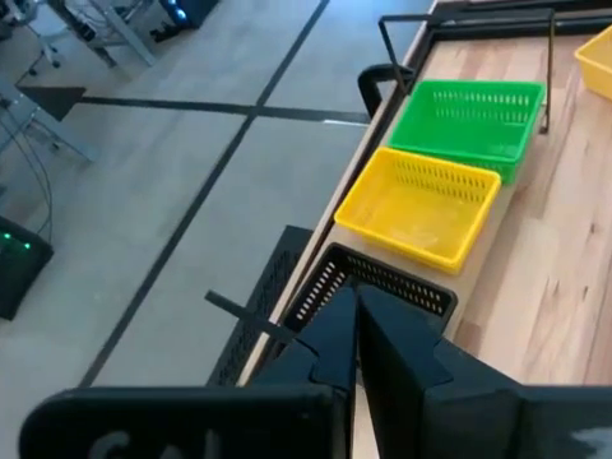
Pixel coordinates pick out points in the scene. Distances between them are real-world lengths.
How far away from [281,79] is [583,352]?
89.69 inches

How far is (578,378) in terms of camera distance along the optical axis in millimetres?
397

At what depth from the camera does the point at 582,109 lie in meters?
0.546

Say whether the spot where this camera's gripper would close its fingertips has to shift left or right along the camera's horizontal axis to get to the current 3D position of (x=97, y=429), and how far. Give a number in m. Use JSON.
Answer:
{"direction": "left", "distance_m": 0.031}

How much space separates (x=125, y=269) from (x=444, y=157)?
1.999 metres

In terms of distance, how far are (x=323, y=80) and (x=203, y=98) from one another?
2.839 ft

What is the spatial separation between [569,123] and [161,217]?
79.67 inches

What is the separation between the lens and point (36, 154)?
3.225 metres

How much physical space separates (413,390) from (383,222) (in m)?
0.472

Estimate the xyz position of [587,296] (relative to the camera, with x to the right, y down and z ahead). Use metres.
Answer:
(0.300, 0.071, 0.430)

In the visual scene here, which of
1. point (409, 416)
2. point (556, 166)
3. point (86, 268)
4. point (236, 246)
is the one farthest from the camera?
point (86, 268)

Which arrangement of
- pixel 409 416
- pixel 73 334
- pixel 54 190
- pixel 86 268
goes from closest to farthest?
pixel 409 416
pixel 73 334
pixel 86 268
pixel 54 190

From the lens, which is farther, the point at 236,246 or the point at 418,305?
the point at 236,246

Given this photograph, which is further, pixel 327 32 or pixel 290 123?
pixel 327 32

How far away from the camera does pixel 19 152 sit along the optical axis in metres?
3.388

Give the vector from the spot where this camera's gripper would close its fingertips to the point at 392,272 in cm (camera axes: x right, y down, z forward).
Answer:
(7.9, 2.5, 32.8)

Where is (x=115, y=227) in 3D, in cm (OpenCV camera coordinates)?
(-108.0, -1.1, 235.5)

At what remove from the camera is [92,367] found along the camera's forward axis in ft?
6.175

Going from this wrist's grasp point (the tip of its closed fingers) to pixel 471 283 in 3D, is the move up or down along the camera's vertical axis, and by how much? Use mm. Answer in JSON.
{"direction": "down", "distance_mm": 42}

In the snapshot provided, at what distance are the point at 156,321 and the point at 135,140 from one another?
1.411 metres

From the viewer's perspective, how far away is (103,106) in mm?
3224

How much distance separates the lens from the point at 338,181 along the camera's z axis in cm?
181.9

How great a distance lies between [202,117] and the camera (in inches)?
100.67

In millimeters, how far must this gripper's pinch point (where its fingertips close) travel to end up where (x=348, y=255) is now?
364

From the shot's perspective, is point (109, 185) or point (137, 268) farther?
point (109, 185)

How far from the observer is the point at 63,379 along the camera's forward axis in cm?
192.5

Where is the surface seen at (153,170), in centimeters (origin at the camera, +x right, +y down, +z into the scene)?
(-90.8, -35.4, 248.1)
